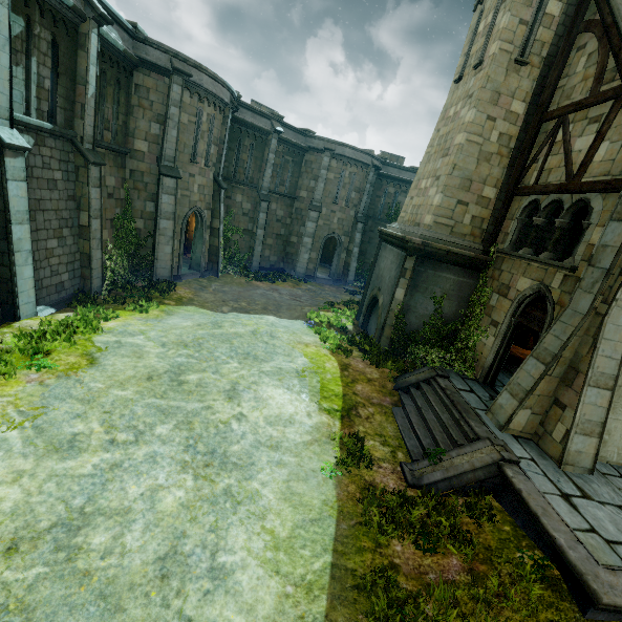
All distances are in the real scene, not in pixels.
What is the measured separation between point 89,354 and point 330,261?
28090 millimetres

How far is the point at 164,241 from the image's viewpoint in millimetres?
16685

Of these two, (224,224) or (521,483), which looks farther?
(224,224)

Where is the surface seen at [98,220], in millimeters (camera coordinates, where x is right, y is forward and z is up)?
(-8190, 13029, 3483)

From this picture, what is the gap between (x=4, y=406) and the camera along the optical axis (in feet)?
21.8

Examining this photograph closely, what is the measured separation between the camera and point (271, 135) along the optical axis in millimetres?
22181

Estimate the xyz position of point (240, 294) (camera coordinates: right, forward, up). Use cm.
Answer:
(-386, 1855, 94)

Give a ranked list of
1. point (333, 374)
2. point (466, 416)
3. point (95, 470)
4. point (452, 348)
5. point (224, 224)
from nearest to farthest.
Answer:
point (95, 470)
point (466, 416)
point (333, 374)
point (452, 348)
point (224, 224)

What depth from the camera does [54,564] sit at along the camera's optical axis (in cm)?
469

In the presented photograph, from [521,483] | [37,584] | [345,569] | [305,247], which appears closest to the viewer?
[37,584]

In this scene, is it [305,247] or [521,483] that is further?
[305,247]

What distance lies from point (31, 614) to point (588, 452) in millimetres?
10325

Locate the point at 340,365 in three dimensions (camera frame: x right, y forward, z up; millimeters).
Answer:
(1048, 11921, -1927)

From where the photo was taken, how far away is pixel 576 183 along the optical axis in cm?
904

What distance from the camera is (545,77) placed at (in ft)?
36.7

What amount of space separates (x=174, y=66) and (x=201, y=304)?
1032 centimetres

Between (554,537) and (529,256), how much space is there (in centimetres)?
747

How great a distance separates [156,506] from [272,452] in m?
2.52

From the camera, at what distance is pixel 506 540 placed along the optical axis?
6.37 m

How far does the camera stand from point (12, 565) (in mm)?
4551

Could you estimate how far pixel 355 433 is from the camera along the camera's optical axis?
28.1 feet

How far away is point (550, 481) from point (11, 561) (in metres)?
9.41

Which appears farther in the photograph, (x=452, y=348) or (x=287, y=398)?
(x=452, y=348)
